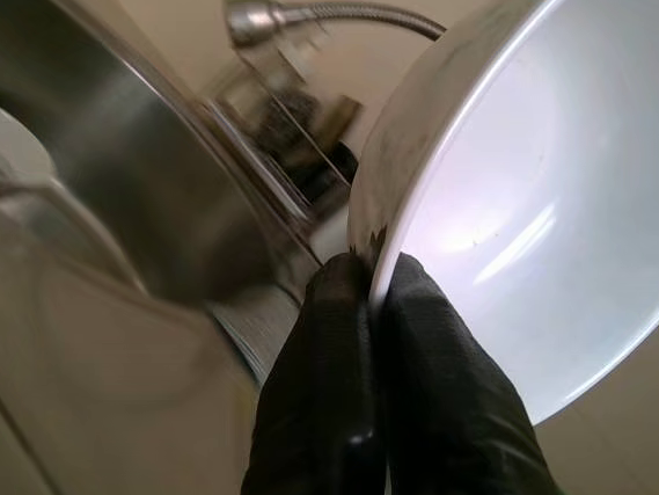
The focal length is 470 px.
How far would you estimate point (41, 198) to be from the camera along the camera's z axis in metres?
0.48

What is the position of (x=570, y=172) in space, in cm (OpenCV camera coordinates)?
(8.3, -2.6, 16.2)

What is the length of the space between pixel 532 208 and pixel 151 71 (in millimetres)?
488

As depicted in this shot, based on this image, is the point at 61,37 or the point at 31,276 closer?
the point at 31,276

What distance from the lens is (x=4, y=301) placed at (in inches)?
5.78

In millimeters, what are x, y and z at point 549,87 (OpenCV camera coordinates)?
(67, -48, 141)

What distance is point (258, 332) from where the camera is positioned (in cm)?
28.7

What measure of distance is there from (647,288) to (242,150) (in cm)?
45.2

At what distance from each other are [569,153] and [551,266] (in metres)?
0.04

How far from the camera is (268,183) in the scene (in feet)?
1.76

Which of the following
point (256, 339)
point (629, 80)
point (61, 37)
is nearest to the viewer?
point (629, 80)

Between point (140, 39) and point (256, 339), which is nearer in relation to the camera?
point (256, 339)

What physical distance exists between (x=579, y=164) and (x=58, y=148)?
50.8 cm

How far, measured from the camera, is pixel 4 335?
0.14 metres

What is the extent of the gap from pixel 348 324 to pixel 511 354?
0.12 meters

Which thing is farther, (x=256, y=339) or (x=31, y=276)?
(x=256, y=339)

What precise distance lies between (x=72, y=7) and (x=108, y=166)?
0.16 m

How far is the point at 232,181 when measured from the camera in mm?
520

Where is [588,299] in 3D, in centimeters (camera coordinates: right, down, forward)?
(9.3, 1.9, 17.0)

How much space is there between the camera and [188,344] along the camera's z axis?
0.22m

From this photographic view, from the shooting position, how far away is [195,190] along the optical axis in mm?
520

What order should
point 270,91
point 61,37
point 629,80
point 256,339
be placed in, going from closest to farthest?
1. point 629,80
2. point 256,339
3. point 61,37
4. point 270,91

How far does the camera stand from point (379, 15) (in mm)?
385
